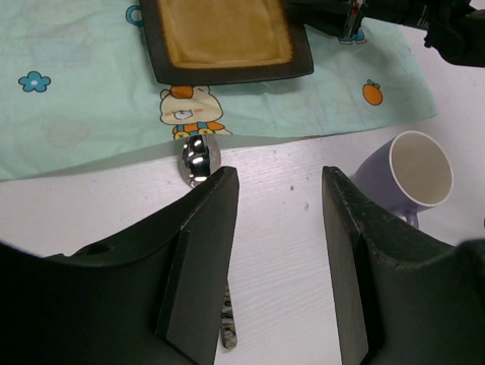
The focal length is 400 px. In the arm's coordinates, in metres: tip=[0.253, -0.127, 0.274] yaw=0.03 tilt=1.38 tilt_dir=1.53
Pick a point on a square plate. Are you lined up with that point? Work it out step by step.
Square plate: at (219, 27)
Spot straight below the gripper: (179, 270)
Offset right in the picture ≈ 0.011 m
Offset up in the picture ≈ 0.288 m
Picture right, in the arm's axes = (cos(yaw), sin(yaw)) = (cos(0.03), sin(0.03)) = (1.000, 0.030)
Picture up, in the arm's axes = (-sin(yaw), cos(yaw)) = (-0.030, 1.000)
Move = offset right × picture right + offset up × picture up = 0.011 × (1.000, 0.030) + 0.288 × (-0.030, 1.000) = (0.002, 0.288) m
Goal = tip + move = (0.253, -0.127) + (0.002, 0.288) = (0.255, 0.161) m
Length of the move = √(0.002² + 0.288²) = 0.288 m
Lined up (within 0.02 m)? 0.288 ≥ 0.02, so no
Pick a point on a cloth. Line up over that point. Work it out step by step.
Cloth: at (68, 93)
Spot straight below the gripper: (179, 270)
Offset right in the picture ≈ -0.132 m
Offset up in the picture ≈ 0.163 m
Picture right, in the arm's axes = (cos(yaw), sin(yaw)) = (cos(0.03), sin(0.03)) = (1.000, 0.030)
Picture up, in the arm's axes = (-sin(yaw), cos(yaw)) = (-0.030, 1.000)
Move = offset right × picture right + offset up × picture up = -0.132 × (1.000, 0.030) + 0.163 × (-0.030, 1.000) = (-0.137, 0.159) m
Goal = tip + move = (0.253, -0.127) + (-0.137, 0.159) = (0.116, 0.032) m
Length of the move = √((-0.137)² + 0.159²) = 0.210 m
Lined up to begin with (within 0.02 m)? 0.210 ≥ 0.02, so no
